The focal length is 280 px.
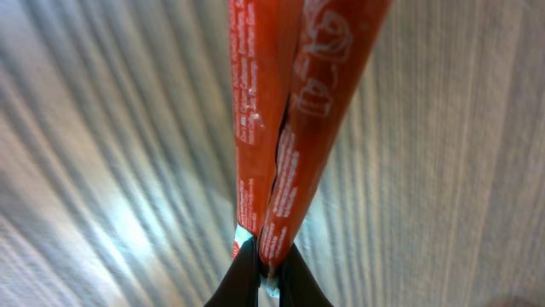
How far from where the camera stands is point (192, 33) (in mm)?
80

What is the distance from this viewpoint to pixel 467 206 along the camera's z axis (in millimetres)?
117

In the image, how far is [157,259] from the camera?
4.55 inches

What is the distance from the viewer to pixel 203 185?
10.2 centimetres

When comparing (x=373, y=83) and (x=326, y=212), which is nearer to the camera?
(x=373, y=83)

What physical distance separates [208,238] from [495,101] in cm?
11.9

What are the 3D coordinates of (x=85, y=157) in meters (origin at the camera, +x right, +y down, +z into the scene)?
(-0.063, 0.001, 0.094)

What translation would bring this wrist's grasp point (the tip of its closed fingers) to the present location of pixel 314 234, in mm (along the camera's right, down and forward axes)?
(19, -1, 22)

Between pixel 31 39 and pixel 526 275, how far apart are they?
229 millimetres

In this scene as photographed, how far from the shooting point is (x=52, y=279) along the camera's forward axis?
11.5 cm

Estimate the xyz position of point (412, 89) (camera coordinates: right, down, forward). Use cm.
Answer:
(4.8, -2.1, 9.3)

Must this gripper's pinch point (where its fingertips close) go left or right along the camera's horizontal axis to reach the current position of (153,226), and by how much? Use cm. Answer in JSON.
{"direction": "left", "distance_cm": 4.5}

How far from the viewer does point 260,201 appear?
0.087m

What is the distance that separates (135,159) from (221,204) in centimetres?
3.5

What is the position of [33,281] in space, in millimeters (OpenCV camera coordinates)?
(-99, 54, 115)

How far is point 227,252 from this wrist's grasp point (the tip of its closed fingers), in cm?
2.9

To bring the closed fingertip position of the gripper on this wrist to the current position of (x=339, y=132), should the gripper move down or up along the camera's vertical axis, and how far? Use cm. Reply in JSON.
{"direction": "up", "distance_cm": 4.2}

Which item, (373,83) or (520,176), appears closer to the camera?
(373,83)

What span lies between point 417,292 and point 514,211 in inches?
2.30

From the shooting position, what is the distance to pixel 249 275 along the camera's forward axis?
68 millimetres

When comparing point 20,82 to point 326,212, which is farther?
point 326,212

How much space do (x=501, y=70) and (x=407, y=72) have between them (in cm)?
3.3

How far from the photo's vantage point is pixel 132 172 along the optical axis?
9.8 cm

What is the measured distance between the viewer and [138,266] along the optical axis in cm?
11.6

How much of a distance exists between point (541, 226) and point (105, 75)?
0.188 m
